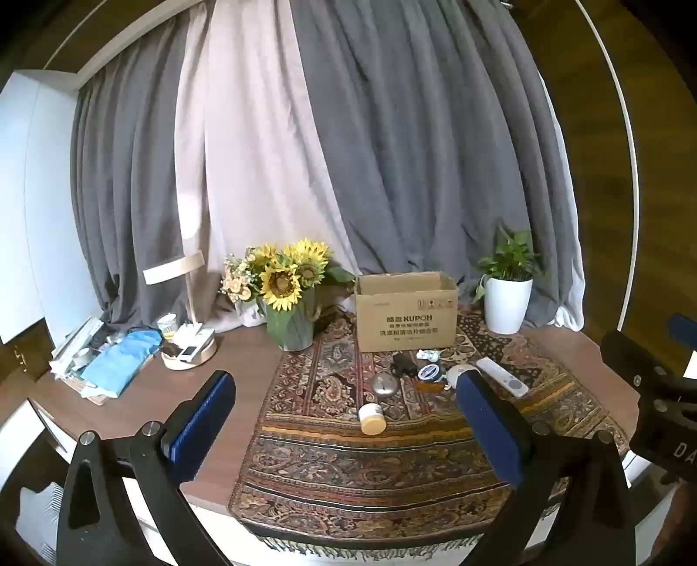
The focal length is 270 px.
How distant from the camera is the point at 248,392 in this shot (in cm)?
51.4

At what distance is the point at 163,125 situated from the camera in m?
0.57

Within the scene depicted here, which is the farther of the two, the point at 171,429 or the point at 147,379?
the point at 147,379

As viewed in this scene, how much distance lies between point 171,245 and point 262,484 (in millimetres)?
764

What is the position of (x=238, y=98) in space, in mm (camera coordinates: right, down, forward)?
(-303, -551, 557)

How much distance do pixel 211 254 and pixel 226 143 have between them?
34.8 centimetres

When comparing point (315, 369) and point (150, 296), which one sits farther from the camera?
point (150, 296)

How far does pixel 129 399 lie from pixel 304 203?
695 mm

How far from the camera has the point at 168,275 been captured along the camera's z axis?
0.53 metres

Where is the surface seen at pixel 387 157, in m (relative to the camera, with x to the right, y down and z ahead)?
(0.109, -0.353, 0.621)

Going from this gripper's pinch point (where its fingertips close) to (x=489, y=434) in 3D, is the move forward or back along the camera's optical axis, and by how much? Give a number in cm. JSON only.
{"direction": "back", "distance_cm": 5.8}

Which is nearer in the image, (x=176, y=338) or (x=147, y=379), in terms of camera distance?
(x=147, y=379)

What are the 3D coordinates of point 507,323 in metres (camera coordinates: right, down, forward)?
(0.420, 0.074, 0.603)

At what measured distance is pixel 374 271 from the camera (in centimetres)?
80.6

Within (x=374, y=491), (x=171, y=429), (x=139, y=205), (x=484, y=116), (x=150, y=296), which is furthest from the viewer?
(x=150, y=296)

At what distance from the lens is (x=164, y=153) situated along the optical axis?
610 millimetres

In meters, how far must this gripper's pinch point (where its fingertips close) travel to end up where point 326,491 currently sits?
0.28

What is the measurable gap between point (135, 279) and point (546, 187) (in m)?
1.32

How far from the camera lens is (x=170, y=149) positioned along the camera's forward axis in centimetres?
61.0

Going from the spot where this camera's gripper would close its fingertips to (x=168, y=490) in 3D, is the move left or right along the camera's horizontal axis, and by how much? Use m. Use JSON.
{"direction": "left", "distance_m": 0.045}

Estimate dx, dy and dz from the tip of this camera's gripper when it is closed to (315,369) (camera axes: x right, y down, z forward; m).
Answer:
(-0.067, 0.134, 0.451)

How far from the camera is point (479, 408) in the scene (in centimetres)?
8.2

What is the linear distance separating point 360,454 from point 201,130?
0.88 meters

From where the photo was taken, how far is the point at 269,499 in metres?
0.28

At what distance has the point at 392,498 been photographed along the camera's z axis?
272 mm

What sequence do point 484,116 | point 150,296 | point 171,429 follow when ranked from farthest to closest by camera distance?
point 150,296, point 484,116, point 171,429

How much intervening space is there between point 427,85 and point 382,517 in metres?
0.87
